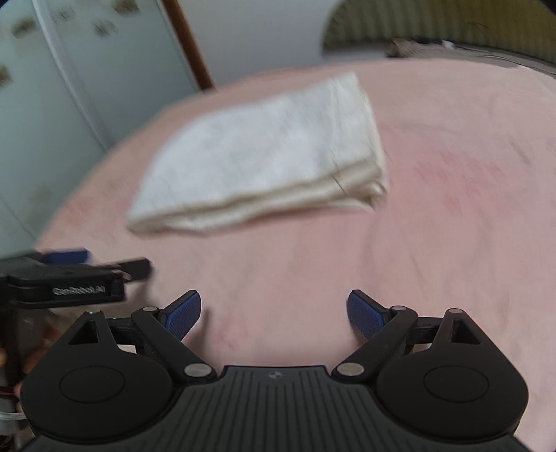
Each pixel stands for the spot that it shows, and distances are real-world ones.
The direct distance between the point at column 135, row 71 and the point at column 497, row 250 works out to 141.5 cm.
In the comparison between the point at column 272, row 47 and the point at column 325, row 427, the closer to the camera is the point at column 325, row 427.
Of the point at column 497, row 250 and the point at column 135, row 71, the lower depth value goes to the point at column 497, row 250.
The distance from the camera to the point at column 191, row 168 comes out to 26.0 cm.
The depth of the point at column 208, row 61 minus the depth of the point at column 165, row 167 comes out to 109.1 cm.
